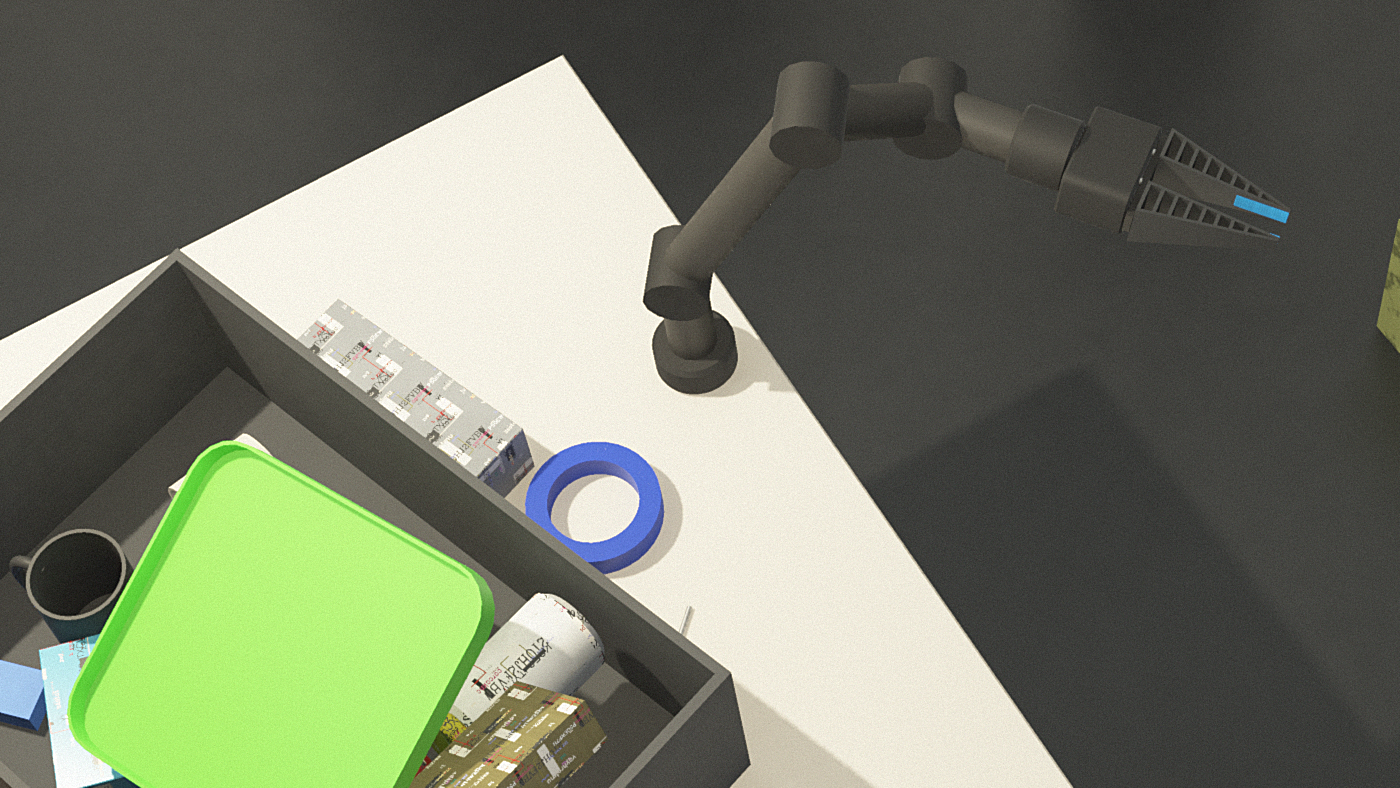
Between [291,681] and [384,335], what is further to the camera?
[384,335]

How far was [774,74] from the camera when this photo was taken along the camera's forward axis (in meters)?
3.601

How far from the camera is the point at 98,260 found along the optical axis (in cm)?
355.8

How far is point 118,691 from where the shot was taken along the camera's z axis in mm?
2100

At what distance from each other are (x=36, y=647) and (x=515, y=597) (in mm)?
395

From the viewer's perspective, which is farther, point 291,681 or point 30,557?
point 30,557

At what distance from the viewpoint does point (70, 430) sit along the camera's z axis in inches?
89.44

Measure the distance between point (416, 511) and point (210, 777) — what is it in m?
0.336

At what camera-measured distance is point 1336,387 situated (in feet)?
10.779

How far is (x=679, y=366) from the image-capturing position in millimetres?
2315

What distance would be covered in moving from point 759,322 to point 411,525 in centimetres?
117.0

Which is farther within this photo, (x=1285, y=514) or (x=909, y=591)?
(x=1285, y=514)

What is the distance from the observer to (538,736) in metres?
1.981

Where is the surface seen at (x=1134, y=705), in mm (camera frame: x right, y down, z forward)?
(484, 347, 3106)

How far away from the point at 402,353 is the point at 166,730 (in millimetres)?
401

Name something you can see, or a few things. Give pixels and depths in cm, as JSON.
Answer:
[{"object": "tray", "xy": [278, 640], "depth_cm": 205.3}]

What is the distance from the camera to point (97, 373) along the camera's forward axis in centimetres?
225.7

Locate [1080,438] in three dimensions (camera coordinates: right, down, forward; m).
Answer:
(0.448, 0.052, 3.285)
